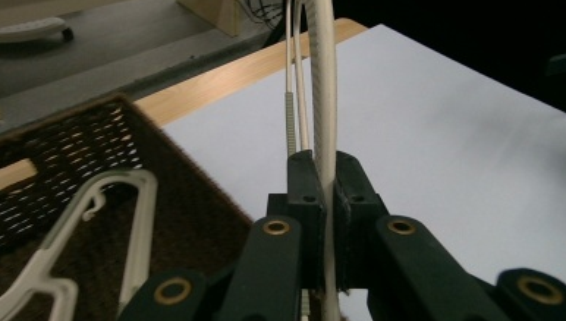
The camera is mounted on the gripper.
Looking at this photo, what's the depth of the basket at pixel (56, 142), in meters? Looks like 0.287 m.
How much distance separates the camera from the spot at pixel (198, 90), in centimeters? It's 53.8 cm away.
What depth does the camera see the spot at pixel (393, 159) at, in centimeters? 45.2 cm, roughly.
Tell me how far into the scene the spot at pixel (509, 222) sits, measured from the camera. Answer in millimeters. Roughly 398 mm from the viewpoint.
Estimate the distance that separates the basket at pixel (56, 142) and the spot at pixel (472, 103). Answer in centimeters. I'd say 61.7 cm.
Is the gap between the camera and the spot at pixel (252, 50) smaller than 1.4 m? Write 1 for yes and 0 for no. 0
